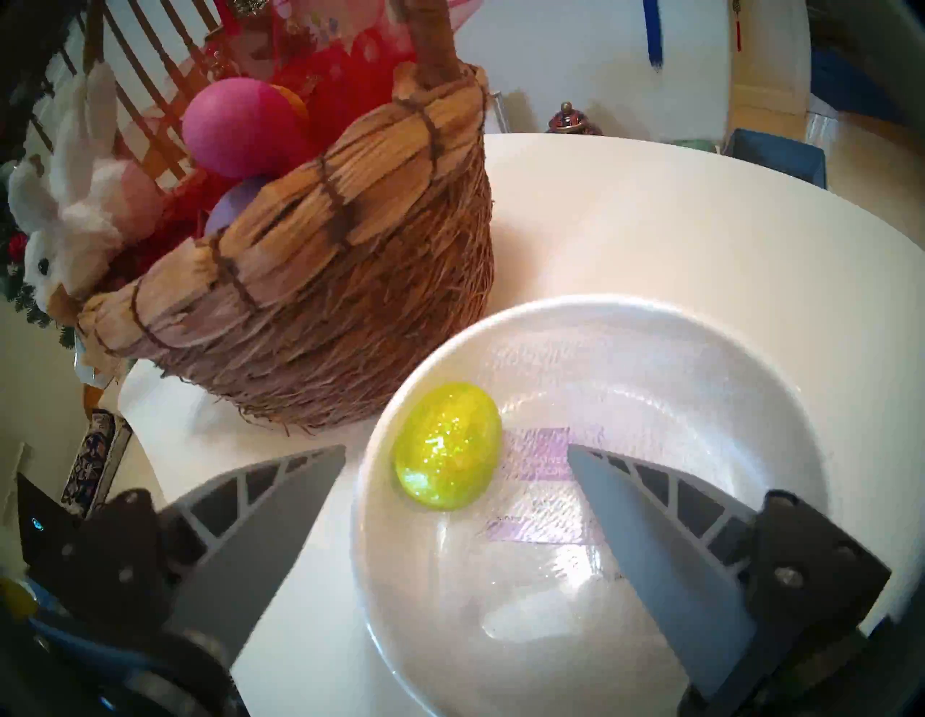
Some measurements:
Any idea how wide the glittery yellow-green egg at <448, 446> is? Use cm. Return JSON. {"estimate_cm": 3.5}
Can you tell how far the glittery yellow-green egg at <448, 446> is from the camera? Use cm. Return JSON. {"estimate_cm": 11.0}
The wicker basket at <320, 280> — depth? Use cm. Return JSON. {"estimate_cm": 11.7}
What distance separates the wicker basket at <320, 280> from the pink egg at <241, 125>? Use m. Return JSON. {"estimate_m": 0.066}
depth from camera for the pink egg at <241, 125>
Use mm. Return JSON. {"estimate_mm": 111}
